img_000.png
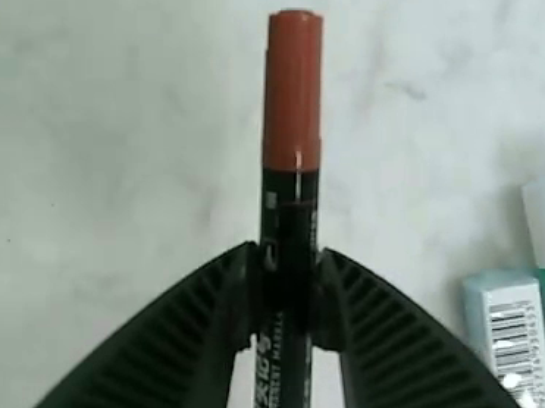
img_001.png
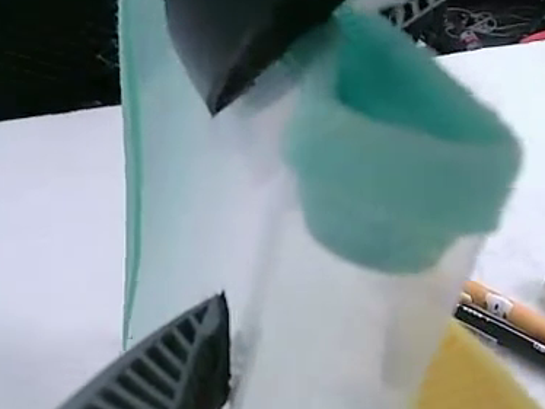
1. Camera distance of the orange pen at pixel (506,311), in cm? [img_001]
Approximately 31.9 cm.
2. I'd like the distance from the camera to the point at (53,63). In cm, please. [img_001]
About 77.9 cm.
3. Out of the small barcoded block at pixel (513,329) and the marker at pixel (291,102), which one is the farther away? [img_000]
The small barcoded block is farther.
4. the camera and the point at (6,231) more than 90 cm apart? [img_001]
no
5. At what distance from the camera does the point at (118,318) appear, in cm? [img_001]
About 33.0 cm.
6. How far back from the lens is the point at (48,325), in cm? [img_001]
Around 32.9 cm.
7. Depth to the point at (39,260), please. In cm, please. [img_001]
It's roughly 36.6 cm from the lens.
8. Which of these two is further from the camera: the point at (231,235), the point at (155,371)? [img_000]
Probably the point at (231,235).
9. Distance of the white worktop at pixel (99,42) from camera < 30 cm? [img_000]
yes
